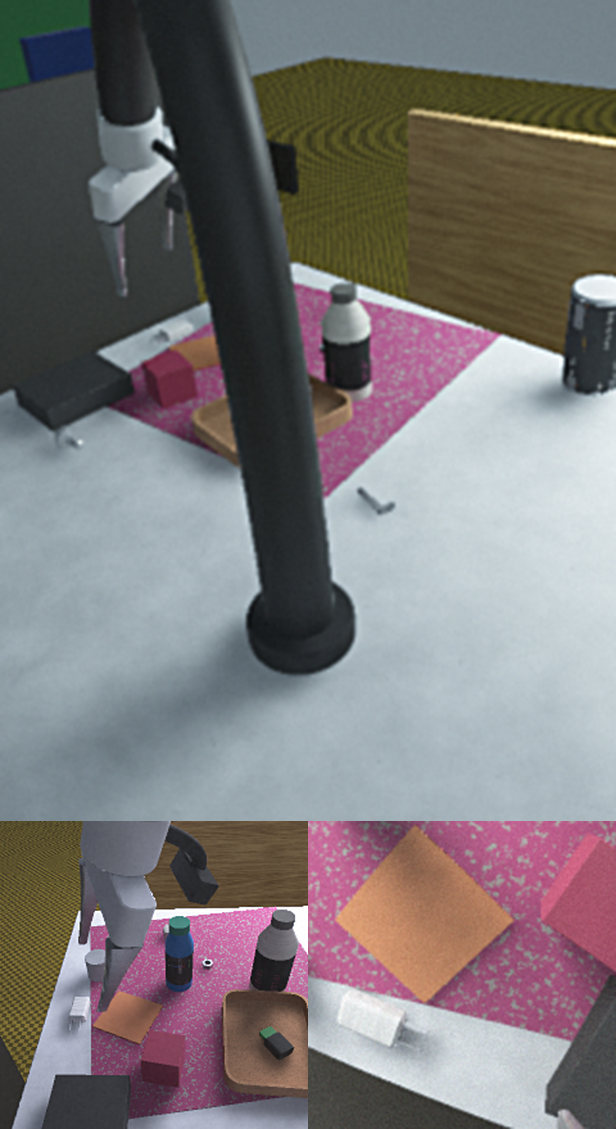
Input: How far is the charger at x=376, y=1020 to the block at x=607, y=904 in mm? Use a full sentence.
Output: The 3D distance between the charger at x=376, y=1020 and the block at x=607, y=904 comes to 156 millimetres.
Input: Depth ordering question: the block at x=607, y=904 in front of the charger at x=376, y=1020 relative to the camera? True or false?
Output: True.
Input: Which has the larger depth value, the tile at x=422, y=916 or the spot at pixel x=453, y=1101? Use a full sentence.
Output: Looking at the tile at x=422, y=916 and the spot at pixel x=453, y=1101, the one further back is the spot at pixel x=453, y=1101.
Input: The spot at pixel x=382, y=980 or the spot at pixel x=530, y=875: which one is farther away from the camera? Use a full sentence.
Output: Of the spot at pixel x=382, y=980 and the spot at pixel x=530, y=875, the one with the larger depth is the spot at pixel x=382, y=980.
